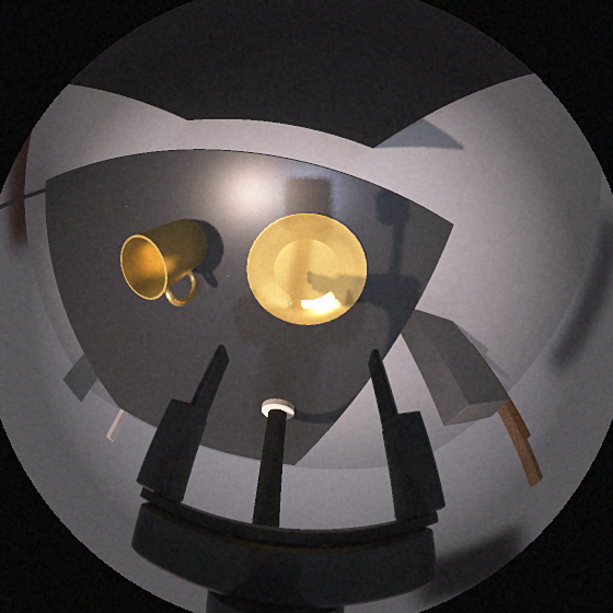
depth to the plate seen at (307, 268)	30.4 cm
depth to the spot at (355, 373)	43.1 cm
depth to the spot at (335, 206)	25.8 cm
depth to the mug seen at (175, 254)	20.6 cm
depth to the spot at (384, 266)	30.2 cm
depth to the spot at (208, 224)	27.1 cm
